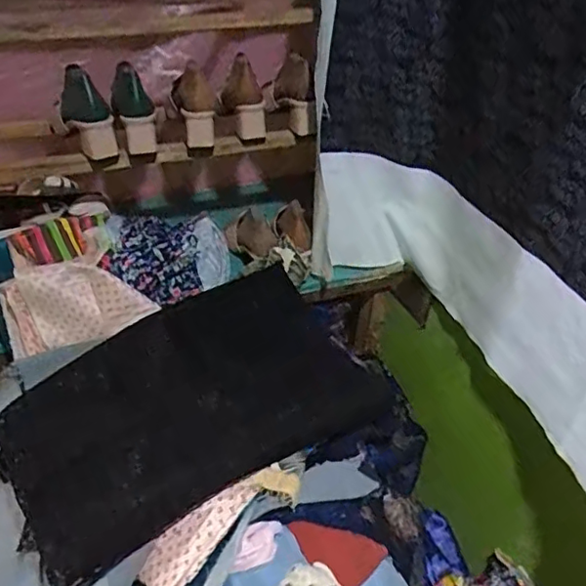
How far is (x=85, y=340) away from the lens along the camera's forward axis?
2.960 ft

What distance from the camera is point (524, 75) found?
790 mm

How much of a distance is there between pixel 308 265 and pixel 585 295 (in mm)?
477

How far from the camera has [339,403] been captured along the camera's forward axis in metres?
0.888

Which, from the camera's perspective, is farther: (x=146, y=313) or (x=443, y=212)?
(x=443, y=212)

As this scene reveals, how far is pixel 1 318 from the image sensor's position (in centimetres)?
91.1

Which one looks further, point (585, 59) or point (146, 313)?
point (146, 313)

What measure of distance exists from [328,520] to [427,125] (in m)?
0.662

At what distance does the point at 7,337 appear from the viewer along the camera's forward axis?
917mm

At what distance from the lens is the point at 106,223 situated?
0.916 metres

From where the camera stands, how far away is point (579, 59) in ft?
2.301

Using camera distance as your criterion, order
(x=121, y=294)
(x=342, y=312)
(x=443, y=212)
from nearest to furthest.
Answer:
(x=121, y=294)
(x=443, y=212)
(x=342, y=312)

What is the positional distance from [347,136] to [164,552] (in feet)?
2.325

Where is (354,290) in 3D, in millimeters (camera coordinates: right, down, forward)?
(120, -5, 1142)

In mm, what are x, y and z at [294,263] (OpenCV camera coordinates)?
(3, -53, 1042)

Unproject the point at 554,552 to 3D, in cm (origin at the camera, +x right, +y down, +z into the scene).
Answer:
(45.1, 44.8, 100.3)

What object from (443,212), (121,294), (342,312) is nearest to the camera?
(121,294)

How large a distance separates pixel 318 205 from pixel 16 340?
0.539 m

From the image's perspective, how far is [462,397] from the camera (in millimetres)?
1195

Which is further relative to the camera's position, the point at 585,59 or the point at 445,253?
the point at 445,253

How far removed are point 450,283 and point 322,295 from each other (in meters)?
0.236

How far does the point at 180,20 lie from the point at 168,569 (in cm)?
86.7

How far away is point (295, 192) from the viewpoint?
4.690 feet
